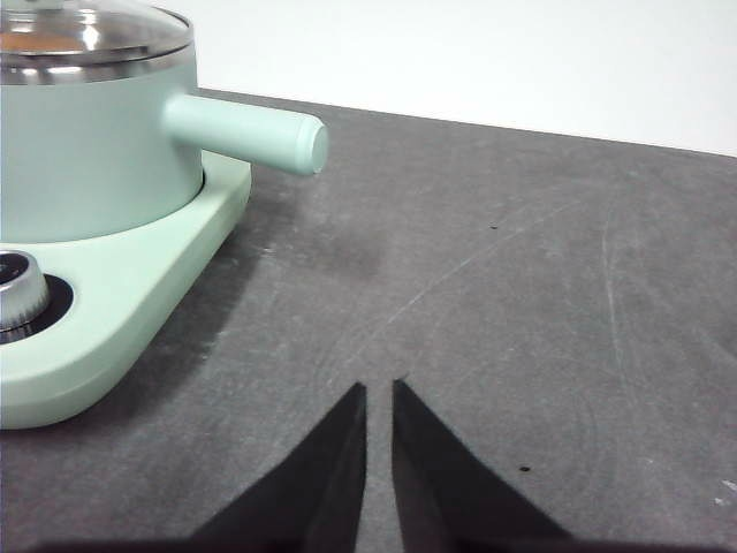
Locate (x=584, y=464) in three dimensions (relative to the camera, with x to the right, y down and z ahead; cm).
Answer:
(10.1, 9.3, 25.5)

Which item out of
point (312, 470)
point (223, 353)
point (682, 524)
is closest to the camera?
point (312, 470)

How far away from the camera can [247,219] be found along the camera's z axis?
0.423m

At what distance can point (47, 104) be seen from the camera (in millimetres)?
233

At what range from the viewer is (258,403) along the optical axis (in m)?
0.267

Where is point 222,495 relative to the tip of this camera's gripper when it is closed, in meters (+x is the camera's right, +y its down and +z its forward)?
(-0.067, 0.065, 0.100)

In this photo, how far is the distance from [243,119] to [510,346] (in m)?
0.204

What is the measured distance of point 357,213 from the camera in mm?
450

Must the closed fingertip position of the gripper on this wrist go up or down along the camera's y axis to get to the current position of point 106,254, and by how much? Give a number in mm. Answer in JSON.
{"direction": "up", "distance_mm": 40}

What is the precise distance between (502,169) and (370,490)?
423mm

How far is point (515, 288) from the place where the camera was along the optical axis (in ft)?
1.236

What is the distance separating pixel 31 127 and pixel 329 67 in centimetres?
50.3

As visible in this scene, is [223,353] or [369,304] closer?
[223,353]

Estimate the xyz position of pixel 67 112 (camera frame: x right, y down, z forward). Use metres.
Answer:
(-0.142, -0.074, 0.239)

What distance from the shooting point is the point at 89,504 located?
0.700 ft

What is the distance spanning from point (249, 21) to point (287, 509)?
70.8cm

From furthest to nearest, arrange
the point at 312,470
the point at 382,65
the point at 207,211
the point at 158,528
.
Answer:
the point at 382,65
the point at 207,211
the point at 158,528
the point at 312,470

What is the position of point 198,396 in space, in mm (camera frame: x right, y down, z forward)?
(-91, 62, 266)

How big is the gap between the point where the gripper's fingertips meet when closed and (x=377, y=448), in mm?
139

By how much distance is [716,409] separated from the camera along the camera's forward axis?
0.294m

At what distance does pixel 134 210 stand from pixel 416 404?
0.233m

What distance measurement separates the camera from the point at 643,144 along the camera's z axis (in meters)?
0.690

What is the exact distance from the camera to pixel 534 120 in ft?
2.261

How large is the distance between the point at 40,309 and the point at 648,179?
1.934 feet

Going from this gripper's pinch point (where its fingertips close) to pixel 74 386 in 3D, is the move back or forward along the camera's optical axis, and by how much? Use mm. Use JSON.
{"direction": "forward", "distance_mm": 87}

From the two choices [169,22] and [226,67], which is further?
[226,67]

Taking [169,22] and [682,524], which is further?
[169,22]
